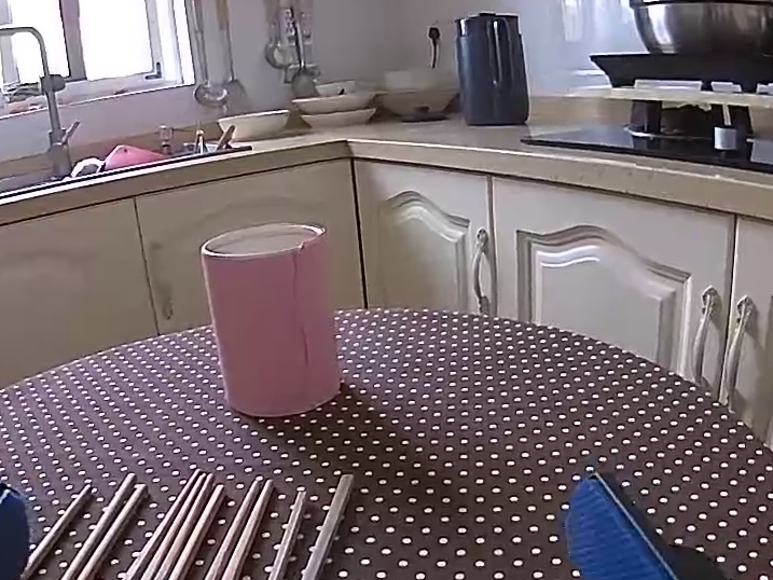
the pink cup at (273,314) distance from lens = 0.42m
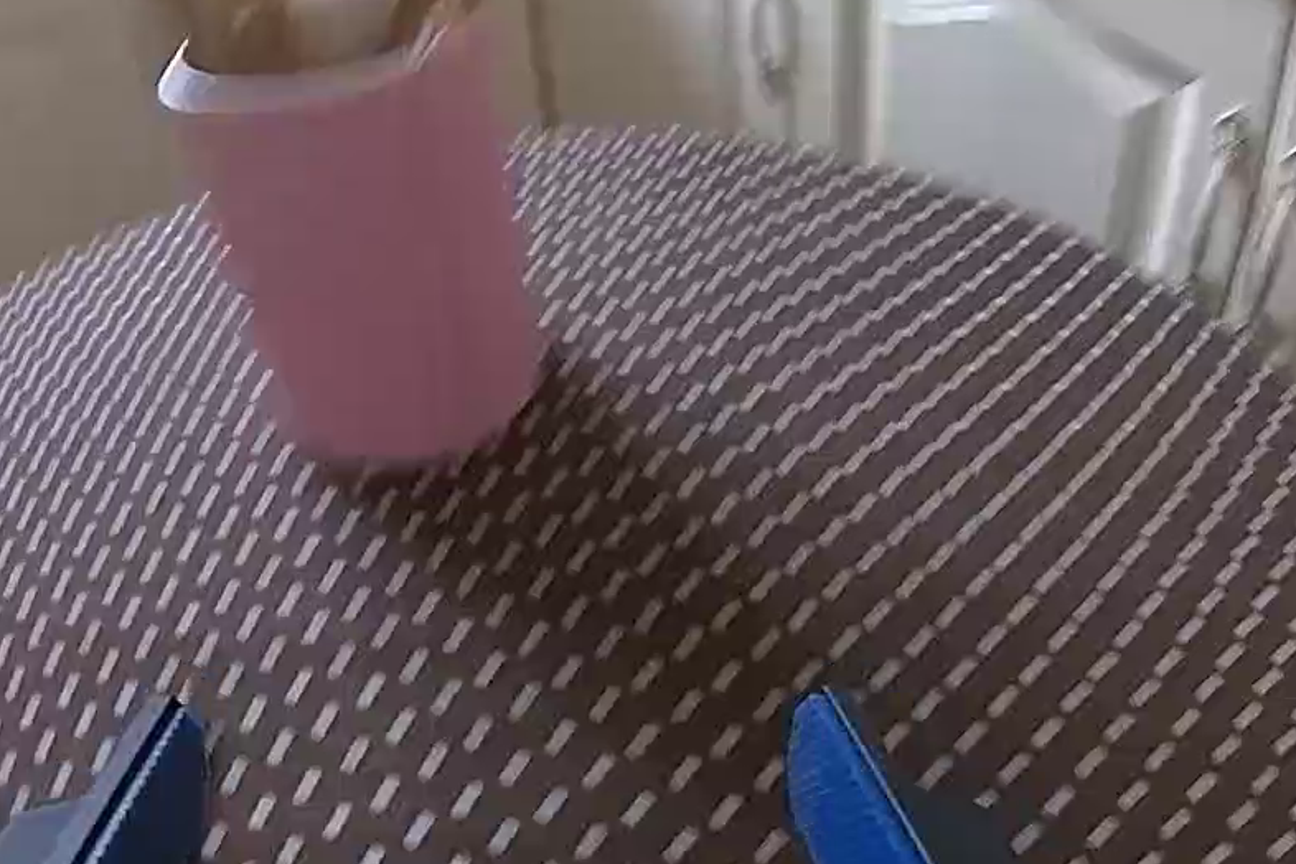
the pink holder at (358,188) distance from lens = 0.22m
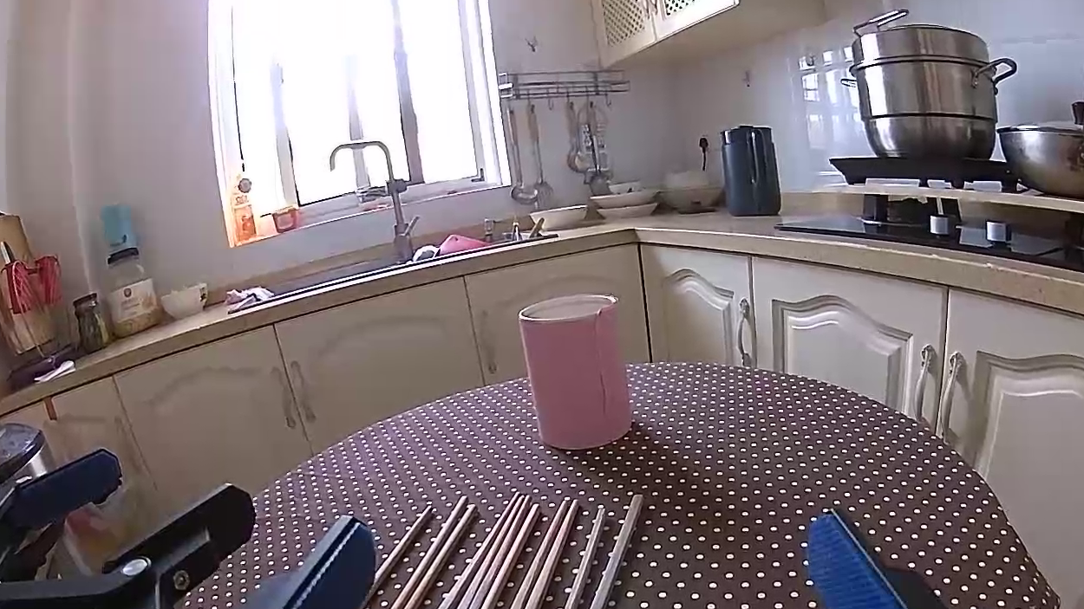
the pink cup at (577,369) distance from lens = 0.42m
